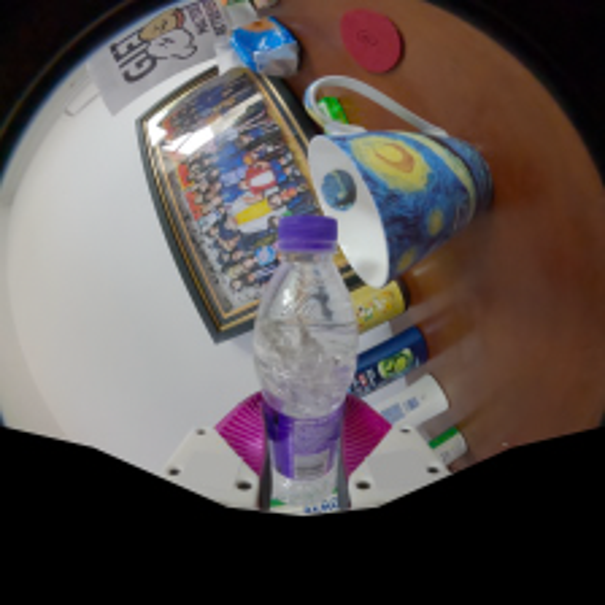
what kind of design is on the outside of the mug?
swirly blue and yellow painting
Guess how far point (x=479, y=168) is from the lens. (Unit: centimetres) Return JSON.
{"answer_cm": 9.2}
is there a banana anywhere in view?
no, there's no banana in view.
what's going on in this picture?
a gripper is holding a clear plastic bottle in front of a brown table with a mug, a framed group photo and various small items on it.
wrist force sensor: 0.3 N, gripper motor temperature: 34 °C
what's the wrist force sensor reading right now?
the wrist force sensor reads 0.3 N.
